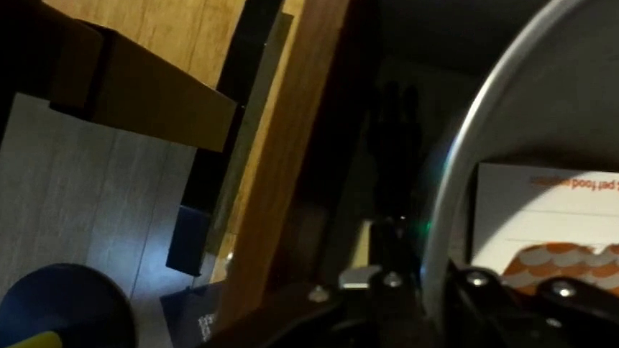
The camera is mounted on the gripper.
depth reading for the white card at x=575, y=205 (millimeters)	206
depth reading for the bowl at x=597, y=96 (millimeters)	197
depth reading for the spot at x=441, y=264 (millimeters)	135
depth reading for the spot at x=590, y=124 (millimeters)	207
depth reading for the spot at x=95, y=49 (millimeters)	534
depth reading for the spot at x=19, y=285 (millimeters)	1270
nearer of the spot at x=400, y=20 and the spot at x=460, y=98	spot at x=400, y=20
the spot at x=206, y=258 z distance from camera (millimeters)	1155
